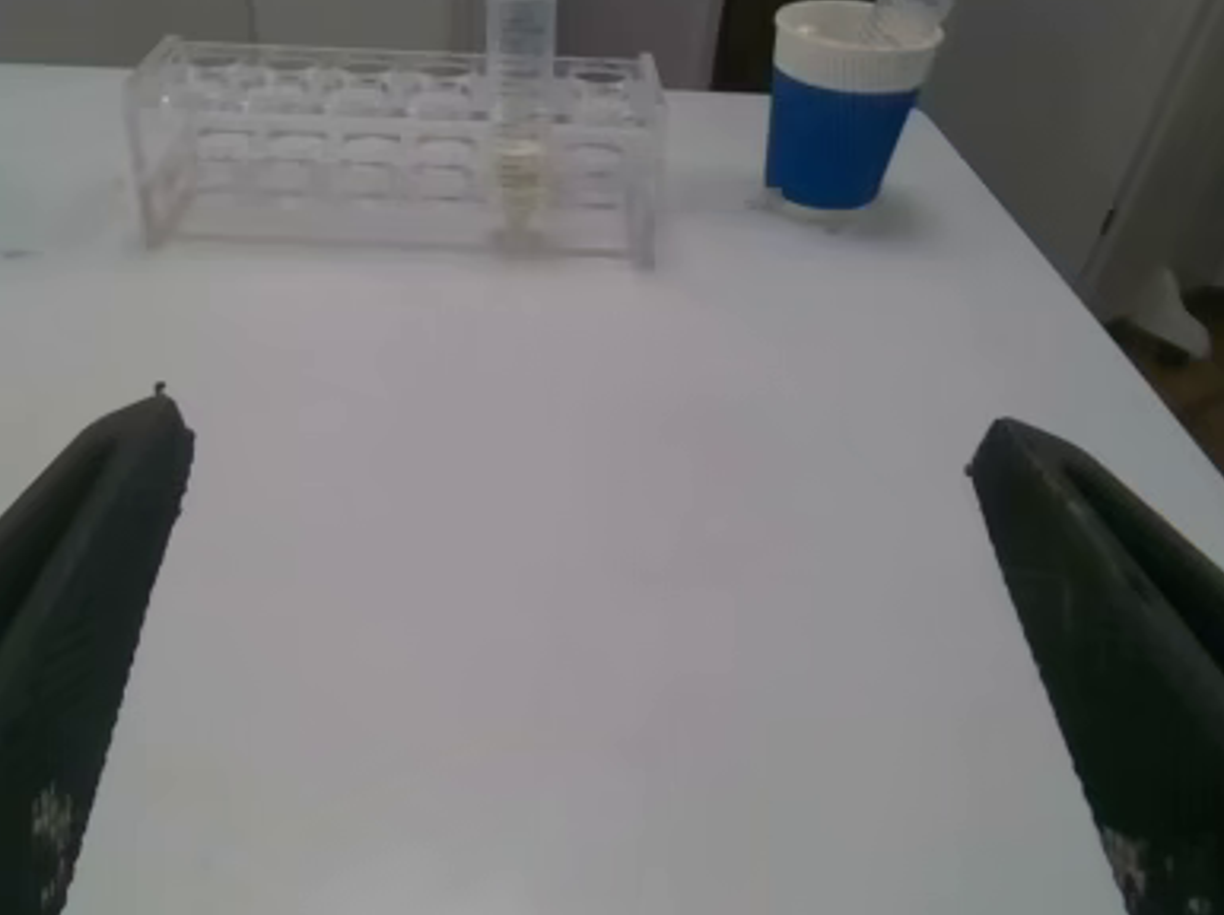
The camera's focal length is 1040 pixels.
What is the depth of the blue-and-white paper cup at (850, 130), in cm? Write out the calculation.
True span: about 9.9 cm
Edge pixels: (845, 207), (859, 1)
Apparent span = sqrt((859 - 845)^2 + (207 - 1)^2) = 206 px
Distance = focal length * true span / apparent span = 1040 * 9.9 / 206 = 50.0 cm
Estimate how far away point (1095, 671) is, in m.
0.094
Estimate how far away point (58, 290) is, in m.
0.450
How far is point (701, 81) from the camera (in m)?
1.223
